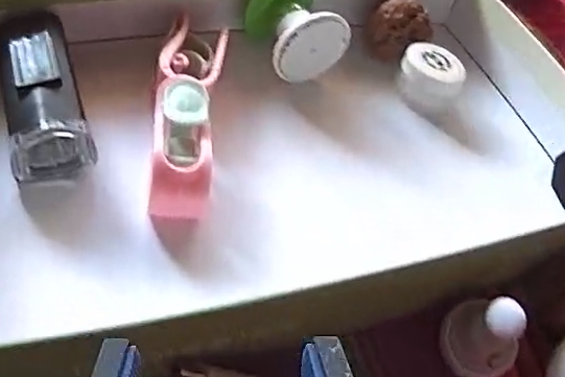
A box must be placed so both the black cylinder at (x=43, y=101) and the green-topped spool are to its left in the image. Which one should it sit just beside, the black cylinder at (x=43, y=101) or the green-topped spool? the green-topped spool
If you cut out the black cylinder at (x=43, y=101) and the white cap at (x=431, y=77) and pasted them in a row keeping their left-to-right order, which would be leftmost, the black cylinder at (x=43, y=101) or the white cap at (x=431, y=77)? the black cylinder
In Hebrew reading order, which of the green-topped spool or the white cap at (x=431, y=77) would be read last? the green-topped spool
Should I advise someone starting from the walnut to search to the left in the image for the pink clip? yes
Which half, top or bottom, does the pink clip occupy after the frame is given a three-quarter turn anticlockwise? top
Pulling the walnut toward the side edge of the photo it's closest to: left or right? right
